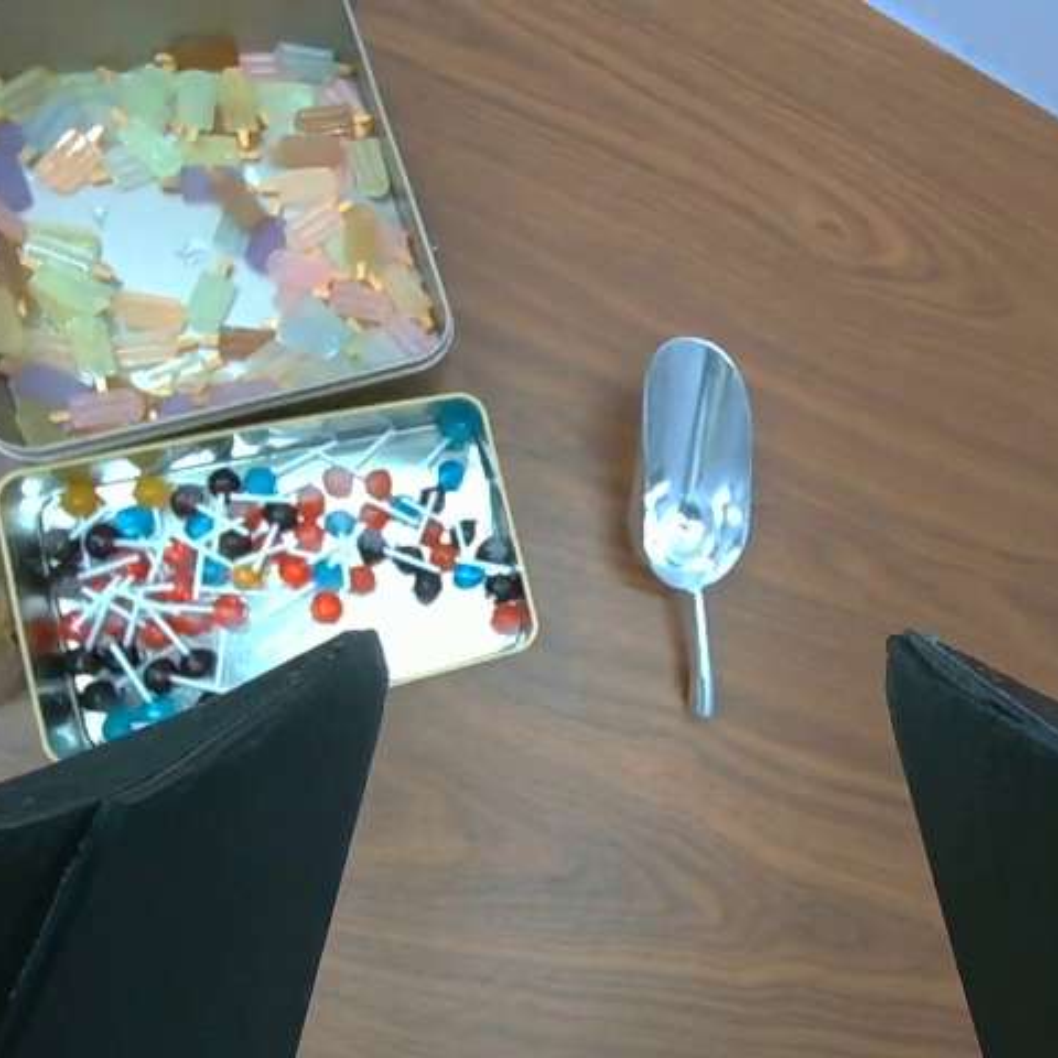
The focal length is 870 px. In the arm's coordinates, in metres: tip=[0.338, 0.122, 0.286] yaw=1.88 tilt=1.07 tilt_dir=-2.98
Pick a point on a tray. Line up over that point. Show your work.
Tray: pixel (477, 622)
Where the gripper would land: (480, 679)
Gap right in the picture ≈ -0.003 m
Gap up in the picture ≈ 0.026 m
Picture right, in the arm's axes = (cos(yaw), sin(yaw)) = (cos(1.88), sin(1.88)) = (-0.304, 0.953)
Picture up, in the arm's axes = (-sin(yaw), cos(yaw)) = (-0.953, -0.304)
Move = gap right * picture right + gap up * picture up = -0.003 * (-0.304, 0.953) + 0.026 * (-0.953, -0.304) = (-0.024, -0.011) m
New position = tip + move = (0.338, 0.122) + (-0.024, -0.011) = (0.314, 0.111) m
Length of the move = sqrt((-0.024)^2 + (-0.011)^2) = 0.026 m
Lined up before moving (within 0.02 m)? 0.026 >= 0.02, so no
